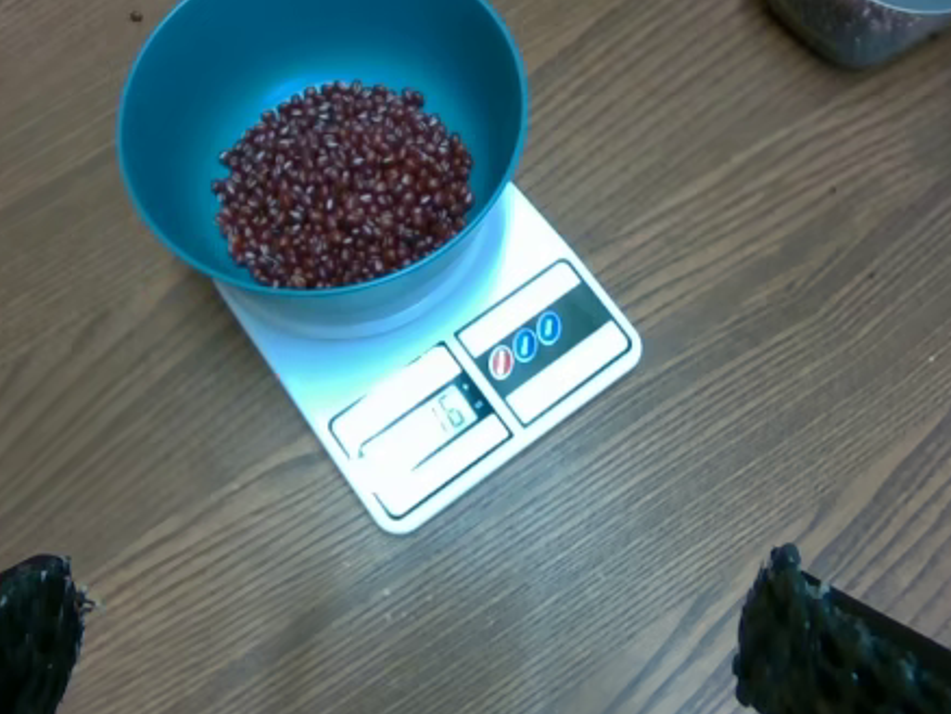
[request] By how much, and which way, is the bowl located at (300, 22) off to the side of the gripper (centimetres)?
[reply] Left by 5.8 cm
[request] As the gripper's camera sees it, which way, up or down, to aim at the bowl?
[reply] Up
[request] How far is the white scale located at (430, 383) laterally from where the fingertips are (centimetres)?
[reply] Right by 0.4 cm
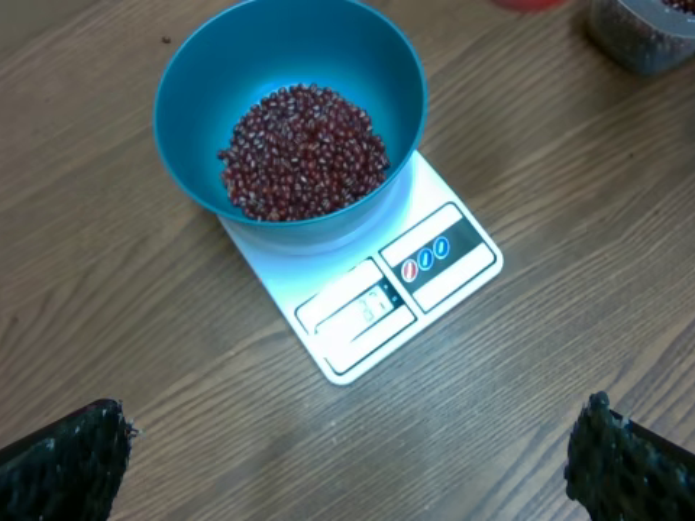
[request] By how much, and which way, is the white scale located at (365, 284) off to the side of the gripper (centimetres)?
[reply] Right by 0.6 cm
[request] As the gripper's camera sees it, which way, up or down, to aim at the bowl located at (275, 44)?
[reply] Up
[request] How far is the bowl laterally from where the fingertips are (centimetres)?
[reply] Left by 5.8 cm
